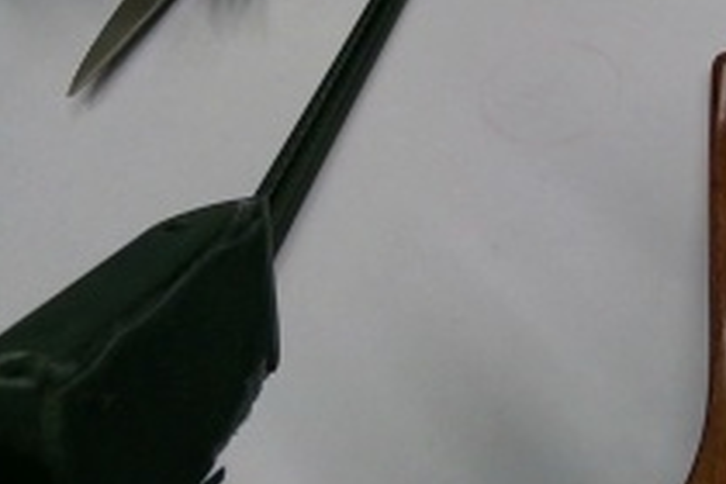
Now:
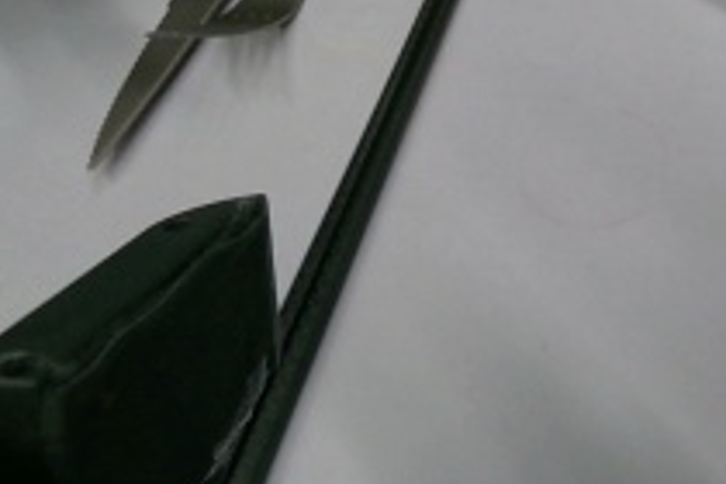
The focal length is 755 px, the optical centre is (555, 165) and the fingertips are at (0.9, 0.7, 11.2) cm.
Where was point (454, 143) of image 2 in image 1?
[419, 73]
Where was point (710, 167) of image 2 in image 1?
[662, 92]
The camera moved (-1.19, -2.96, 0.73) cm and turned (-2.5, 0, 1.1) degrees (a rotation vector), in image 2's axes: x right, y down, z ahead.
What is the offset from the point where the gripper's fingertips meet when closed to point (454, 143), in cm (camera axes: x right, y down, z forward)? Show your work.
Same point in image 1: (419, 73)
Lens distortion: small
Corrected for the turn = (419, 73) rotated by (2.5, 0, -1.1) degrees = (416, 42)
Parallax in y = 42 - 143 = -101 px
Pixels from centre = 42 - 165 = -123 px
Depth = (focal length × move down - pixels from centre × move ahead) / parallax = (755 × (-2.96) - (-123) × 0.73) / (-101) = (-2234.8 - (-89.79)) / (-101) = -2145.01 / (-101) = 21.2 cm
Right of the camera = (x - centre x) × depth / focal length = (454 - 555) × 21.2 / 755 = -2.8 cm
Down from the camera = (y - centre y) × depth / focal length = (143 - 165) × 21.2 / 755 = -0.6 cm
From the fingertips = (right, down, depth) - fingertips = (-2.8, -0.6, 21.2) - (0.9, 0.7, 11.2) = (-3.7, -1.3, 10.0) cm
Between the fingers? no
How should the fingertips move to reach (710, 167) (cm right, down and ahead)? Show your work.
Same point in image 1: (662, 92)
Lens distortion: small
Corrected for the turn = (662, 92) rotated by (2.5, 0, -1.1) degrees = (661, 57)
Parallax in y = 57 - 167 = -110 px
Pixels from centre = 57 - 165 = -108 px
Depth = (focal length × move down - pixels from centre × move ahead) / parallax = (755 × (-2.96) - (-108) × 0.73) / (-110) = (-2234.8 - (-78.84)) / (-110) = -2155.96 / (-110) = 19.6 cm
Right of the camera = (x - centre x) × depth / focal length = (710 - 555) × 19.6 / 755 = 4.0 cm
Down from the camera = (y - centre y) × depth / focal length = (167 - 165) × 19.6 / 755 = 0.1 cm
From the fingertips = (right, down, depth) - fingertips = (4.0, 0.1, 19.6) - (0.9, 0.7, 11.2) = (3.1, -0.6, 8.4) cm
Between the fingers? no
